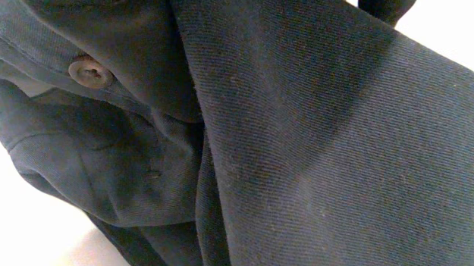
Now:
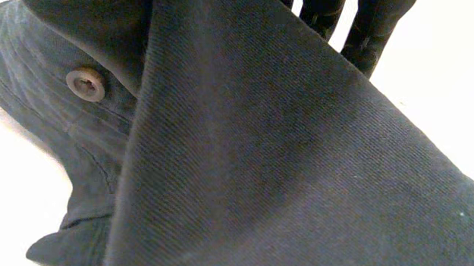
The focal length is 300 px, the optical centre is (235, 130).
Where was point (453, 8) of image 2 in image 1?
out of view
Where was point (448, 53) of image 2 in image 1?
out of view
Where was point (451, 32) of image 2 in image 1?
out of view
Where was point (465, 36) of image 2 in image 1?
out of view
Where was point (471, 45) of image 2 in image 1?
out of view
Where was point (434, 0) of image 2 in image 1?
out of view
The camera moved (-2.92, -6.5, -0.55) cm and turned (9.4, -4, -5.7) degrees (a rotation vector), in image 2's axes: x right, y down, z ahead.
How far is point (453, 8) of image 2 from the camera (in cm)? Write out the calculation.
Same point in image 1: out of view, so can't triangulate
Depth by eye: about 57.5 cm
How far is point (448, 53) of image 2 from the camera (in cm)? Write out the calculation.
Same point in image 1: out of view, so can't triangulate
Depth by eye: about 58.3 cm
